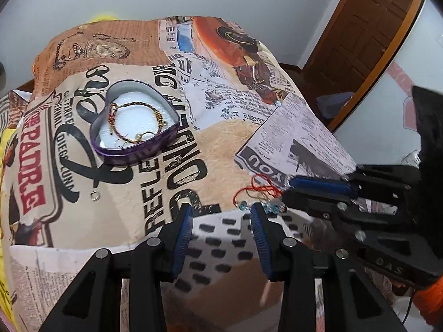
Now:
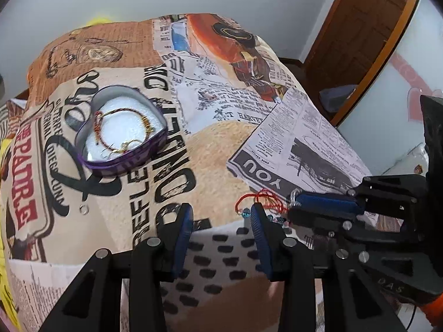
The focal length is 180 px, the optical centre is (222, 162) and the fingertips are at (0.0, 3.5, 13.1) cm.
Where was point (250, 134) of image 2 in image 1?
[254, 132]
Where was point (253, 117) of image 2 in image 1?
[256, 118]
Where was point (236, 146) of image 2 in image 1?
[242, 142]
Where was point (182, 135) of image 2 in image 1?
[191, 130]
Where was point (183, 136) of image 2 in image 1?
[192, 131]
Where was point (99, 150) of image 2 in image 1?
[112, 140]
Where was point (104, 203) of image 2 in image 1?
[116, 190]
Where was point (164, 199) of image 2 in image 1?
[177, 186]
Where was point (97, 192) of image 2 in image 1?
[108, 179]
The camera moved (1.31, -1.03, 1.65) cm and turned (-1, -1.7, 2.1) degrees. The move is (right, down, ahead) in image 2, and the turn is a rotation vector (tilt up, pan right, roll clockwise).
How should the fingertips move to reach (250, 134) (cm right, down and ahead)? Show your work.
Match in image 1: (254, 132)
Lens distortion: small
Without the rotation = (254, 132) rotated by (1, 1.7, -2.1) degrees = (258, 127)
Parallax in x = 258 - 250 = 8 px, too small to triangulate
Estimated depth: about 21.1 cm
Right of the camera: about 3.4 cm
Down from the camera: about -3.4 cm
From the fingertips = (right, down, depth) - fingertips = (3.4, -3.4, 21.1) - (0.0, 3.5, 13.1) = (3.4, -6.9, 8.0) cm
Is that point where the fingertips would close? no
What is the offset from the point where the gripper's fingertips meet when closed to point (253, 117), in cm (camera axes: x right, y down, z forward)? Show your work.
Match in image 1: (256, 118)
Lens distortion: small
Without the rotation = (256, 118) rotated by (1, 1.7, -2.1) degrees = (260, 113)
Parallax in x = 260 - 253 = 7 px, too small to triangulate
Estimated depth: about 23.9 cm
Right of the camera: about 4.3 cm
Down from the camera: about -6.2 cm
From the fingertips = (right, down, depth) - fingertips = (4.3, -6.2, 23.9) - (0.0, 3.5, 13.1) = (4.3, -9.7, 10.8) cm
Is that point where the fingertips would close? no
